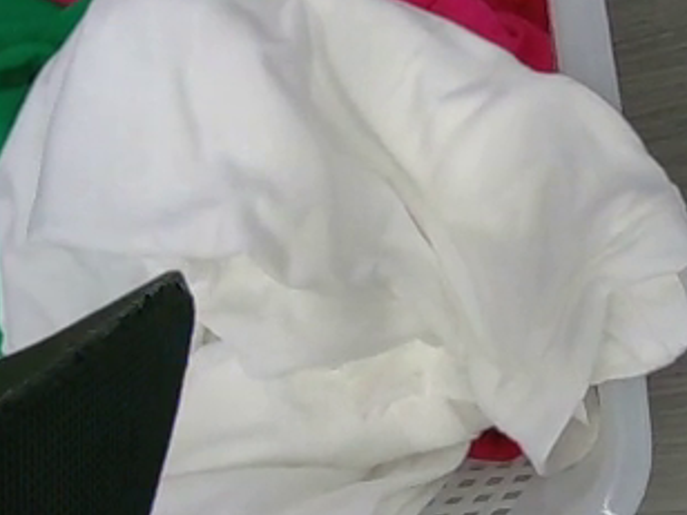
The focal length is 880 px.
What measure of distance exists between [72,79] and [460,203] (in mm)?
123

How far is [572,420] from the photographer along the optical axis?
0.882ft

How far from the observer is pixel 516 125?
25.0 cm

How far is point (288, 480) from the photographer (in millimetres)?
304

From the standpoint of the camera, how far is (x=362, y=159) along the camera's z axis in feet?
0.90

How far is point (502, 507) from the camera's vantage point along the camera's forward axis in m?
0.28

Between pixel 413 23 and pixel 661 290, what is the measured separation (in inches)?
4.46

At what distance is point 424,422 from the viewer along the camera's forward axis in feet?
1.01

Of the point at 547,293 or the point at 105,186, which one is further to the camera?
the point at 105,186

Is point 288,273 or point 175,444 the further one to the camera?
point 175,444

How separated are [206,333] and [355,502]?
3.52 inches

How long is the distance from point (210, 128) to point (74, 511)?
0.548ft

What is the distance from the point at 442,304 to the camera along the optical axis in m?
0.27

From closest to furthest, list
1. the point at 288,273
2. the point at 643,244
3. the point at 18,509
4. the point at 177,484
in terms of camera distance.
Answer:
1. the point at 18,509
2. the point at 643,244
3. the point at 288,273
4. the point at 177,484

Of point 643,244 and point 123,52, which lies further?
point 123,52

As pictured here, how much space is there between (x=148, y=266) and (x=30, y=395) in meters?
0.21

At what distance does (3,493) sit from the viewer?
9.7cm

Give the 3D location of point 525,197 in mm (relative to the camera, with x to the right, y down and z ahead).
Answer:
(52, -17, 248)

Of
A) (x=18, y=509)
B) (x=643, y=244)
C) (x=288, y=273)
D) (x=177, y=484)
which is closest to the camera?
(x=18, y=509)

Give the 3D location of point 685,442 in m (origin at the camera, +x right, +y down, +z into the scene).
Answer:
(0.135, 0.074, 0.336)

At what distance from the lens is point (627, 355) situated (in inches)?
9.52

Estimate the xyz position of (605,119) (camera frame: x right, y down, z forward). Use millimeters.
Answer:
(77, -41, 249)

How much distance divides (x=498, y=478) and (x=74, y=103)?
0.19 m
